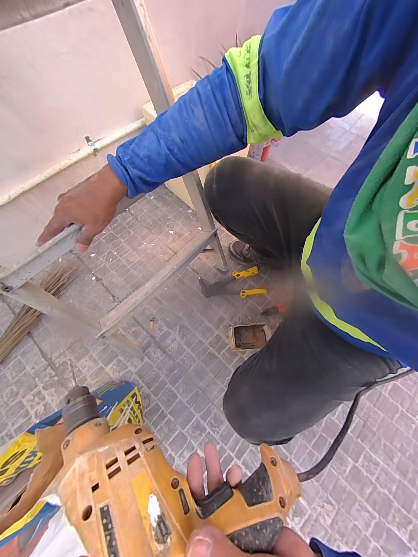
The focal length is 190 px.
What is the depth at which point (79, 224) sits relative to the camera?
29.0 cm

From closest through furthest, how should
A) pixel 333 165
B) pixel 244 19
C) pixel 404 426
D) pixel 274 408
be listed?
pixel 274 408, pixel 404 426, pixel 244 19, pixel 333 165

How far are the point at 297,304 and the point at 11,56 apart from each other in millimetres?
833

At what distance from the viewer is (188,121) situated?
245mm

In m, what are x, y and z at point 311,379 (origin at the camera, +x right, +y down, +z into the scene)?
(0.197, 0.193, 0.354)

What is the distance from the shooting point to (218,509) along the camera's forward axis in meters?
0.167

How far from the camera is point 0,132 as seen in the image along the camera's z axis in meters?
0.454

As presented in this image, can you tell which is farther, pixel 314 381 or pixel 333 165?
pixel 333 165

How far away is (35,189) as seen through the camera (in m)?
0.582

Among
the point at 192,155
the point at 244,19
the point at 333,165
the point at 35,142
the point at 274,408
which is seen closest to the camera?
the point at 192,155

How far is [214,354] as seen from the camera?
674 mm

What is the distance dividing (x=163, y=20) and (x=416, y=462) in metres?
1.565

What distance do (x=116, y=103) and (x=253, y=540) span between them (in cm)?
96.6

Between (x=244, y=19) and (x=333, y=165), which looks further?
(x=333, y=165)

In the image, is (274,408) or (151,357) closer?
(274,408)

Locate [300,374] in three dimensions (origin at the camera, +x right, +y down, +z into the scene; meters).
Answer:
(0.179, 0.188, 0.362)

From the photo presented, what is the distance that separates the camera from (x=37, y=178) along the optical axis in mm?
555

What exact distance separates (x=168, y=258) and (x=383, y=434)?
978 millimetres

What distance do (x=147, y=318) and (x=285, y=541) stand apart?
632mm

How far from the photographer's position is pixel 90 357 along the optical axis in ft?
2.186

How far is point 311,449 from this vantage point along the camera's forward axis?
58.6 cm

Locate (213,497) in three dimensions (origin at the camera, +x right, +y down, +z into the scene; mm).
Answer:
(5, 208, 176)

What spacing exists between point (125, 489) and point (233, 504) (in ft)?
0.322
